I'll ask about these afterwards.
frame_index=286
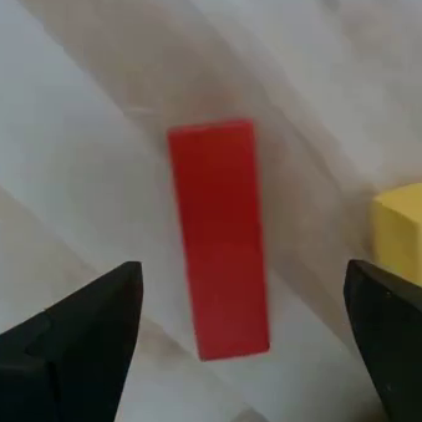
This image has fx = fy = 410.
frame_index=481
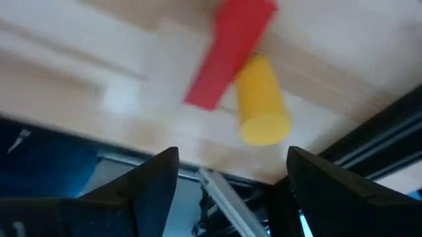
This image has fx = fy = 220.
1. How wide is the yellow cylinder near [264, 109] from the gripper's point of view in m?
0.028 metres
